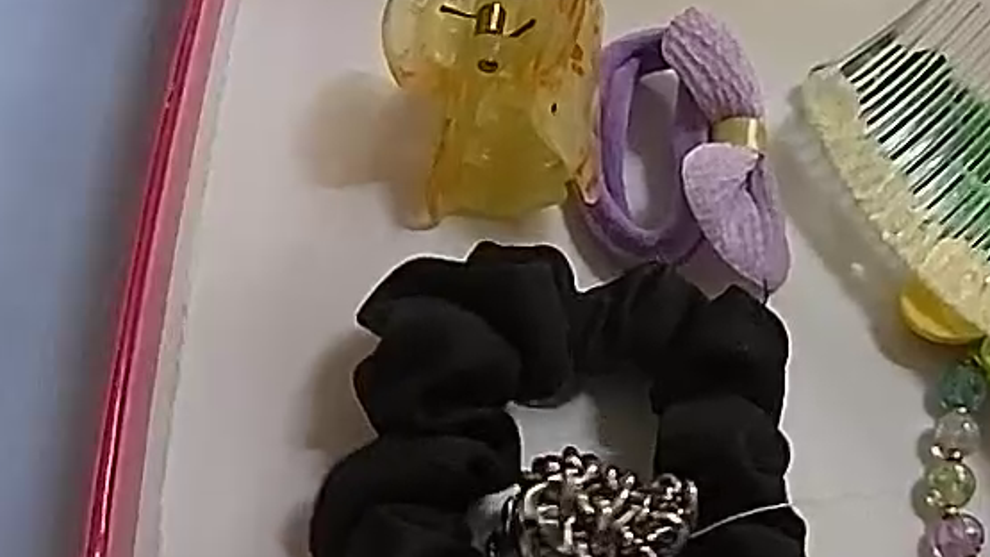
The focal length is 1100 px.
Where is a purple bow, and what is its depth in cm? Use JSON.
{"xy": [730, 211], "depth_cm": 17.0}
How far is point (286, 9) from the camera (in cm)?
17.9
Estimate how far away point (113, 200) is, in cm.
15.3
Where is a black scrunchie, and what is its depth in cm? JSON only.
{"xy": [482, 331], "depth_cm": 14.0}
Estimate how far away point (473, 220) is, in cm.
17.0
